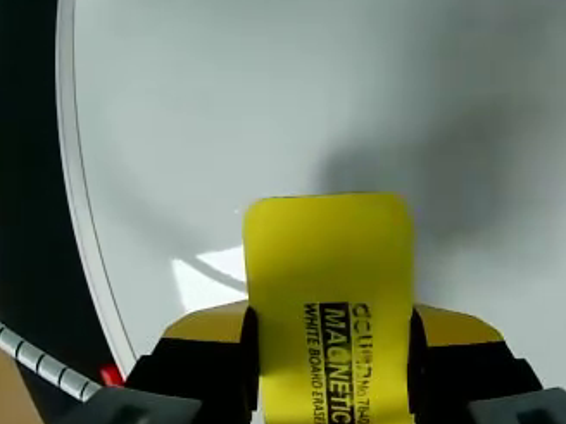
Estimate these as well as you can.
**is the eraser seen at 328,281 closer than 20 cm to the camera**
yes

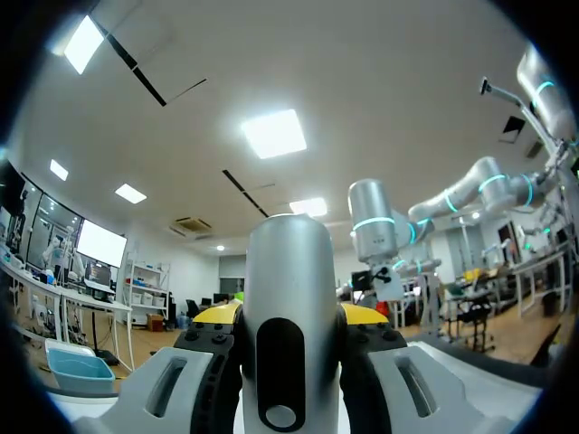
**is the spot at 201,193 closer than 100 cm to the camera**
no

